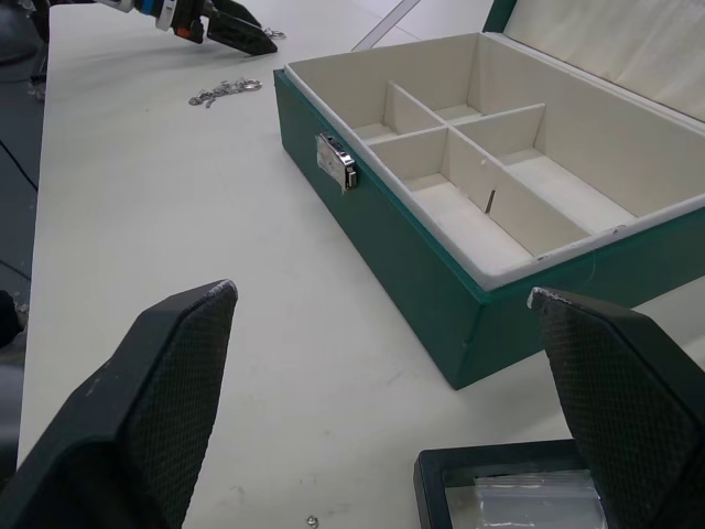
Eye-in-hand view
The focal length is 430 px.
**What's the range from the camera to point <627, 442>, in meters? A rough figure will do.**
0.07 m, roughly.

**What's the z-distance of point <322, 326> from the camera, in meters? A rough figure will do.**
I'd say 0.20 m.

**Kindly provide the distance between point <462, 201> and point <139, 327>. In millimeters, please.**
They're about 226 mm apart.

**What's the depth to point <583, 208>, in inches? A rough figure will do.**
About 10 in from the camera.

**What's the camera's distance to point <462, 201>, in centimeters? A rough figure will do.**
About 27 cm.

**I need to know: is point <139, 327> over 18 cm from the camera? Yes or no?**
No

